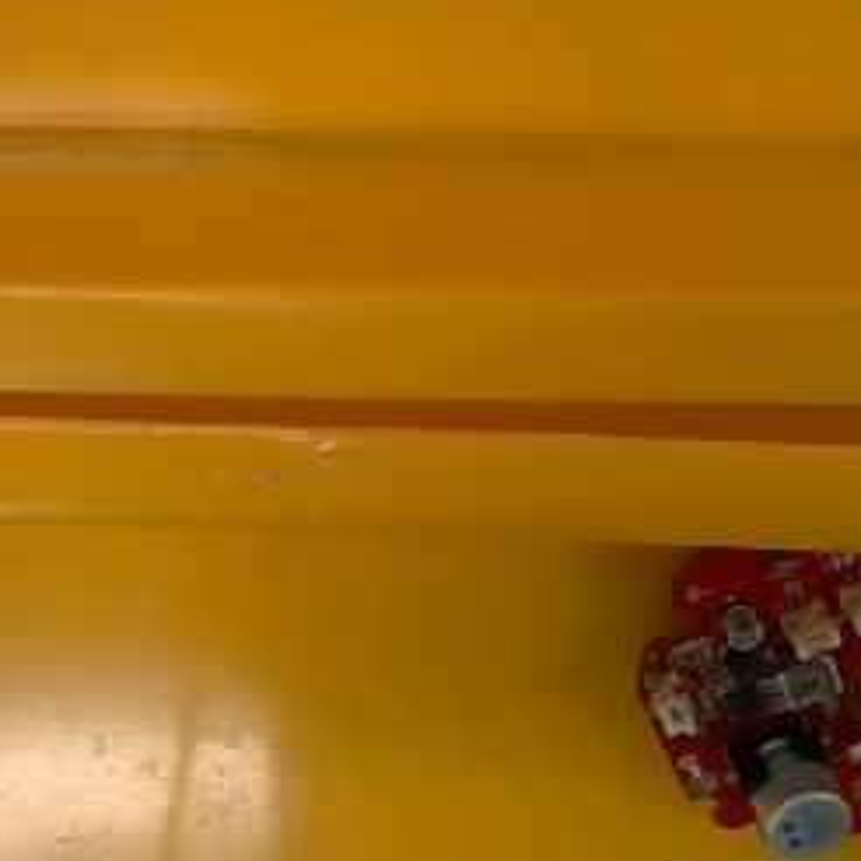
With pixel x increasing to the right, is the image centre's x minus the grey capacitor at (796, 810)'s x-coordinate negative or positive? Negative
Should someone behind the camera, looking the same way, grab the grey capacitor with their right or left hand to avoid reaching across their body? Right
